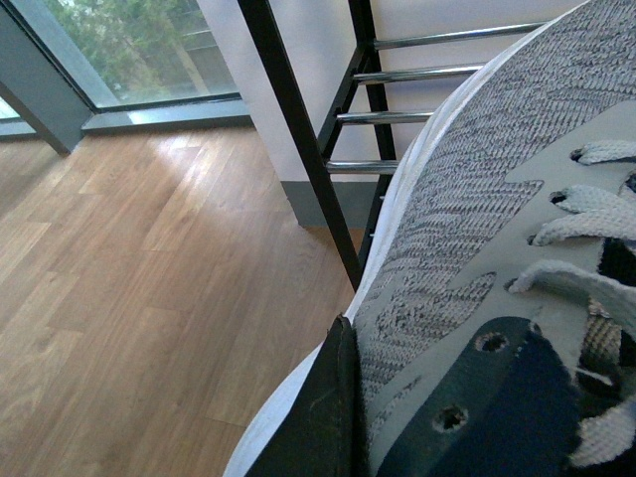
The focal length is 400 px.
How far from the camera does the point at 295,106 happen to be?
33.6 centimetres

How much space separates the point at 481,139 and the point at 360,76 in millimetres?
364

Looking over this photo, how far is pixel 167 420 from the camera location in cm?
62.1

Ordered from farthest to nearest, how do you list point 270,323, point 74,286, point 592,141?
point 74,286 → point 270,323 → point 592,141

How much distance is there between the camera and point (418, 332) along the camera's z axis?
0.078 metres

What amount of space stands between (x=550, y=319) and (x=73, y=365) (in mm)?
866

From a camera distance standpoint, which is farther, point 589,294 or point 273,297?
point 273,297

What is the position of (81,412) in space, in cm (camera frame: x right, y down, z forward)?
(-40.2, 28.8, 67.1)

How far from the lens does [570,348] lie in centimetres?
6.3

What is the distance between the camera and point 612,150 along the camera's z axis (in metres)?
0.084

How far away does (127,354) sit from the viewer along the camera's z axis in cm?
72.2

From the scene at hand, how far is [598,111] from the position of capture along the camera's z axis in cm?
9.4

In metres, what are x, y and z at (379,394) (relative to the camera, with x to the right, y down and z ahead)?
(0.012, 0.028, 0.075)

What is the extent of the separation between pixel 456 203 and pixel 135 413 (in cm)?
70.1

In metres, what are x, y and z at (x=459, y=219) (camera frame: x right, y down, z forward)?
(0.033, -0.006, 0.091)

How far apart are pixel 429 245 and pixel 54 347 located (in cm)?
90.7

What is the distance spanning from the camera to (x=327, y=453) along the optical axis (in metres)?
0.058

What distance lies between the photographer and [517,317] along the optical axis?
0.068 meters

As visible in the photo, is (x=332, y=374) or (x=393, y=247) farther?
(x=393, y=247)

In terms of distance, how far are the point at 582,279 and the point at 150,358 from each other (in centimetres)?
75.1

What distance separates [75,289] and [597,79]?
99.7 centimetres

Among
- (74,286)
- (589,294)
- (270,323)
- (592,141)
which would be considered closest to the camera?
(589,294)
